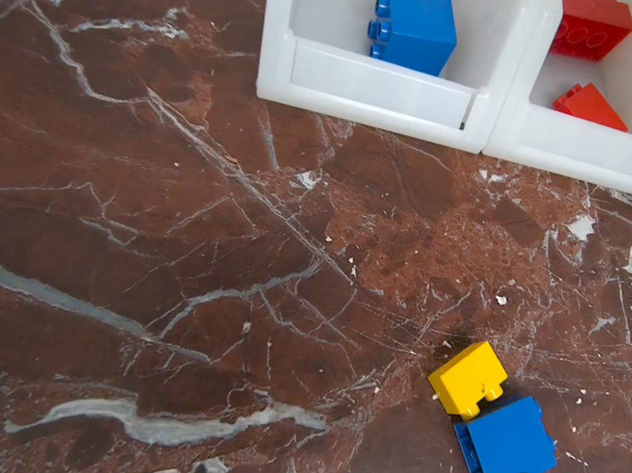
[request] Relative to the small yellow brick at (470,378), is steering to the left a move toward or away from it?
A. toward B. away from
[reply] B
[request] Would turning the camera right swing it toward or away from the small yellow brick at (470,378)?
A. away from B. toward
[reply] B
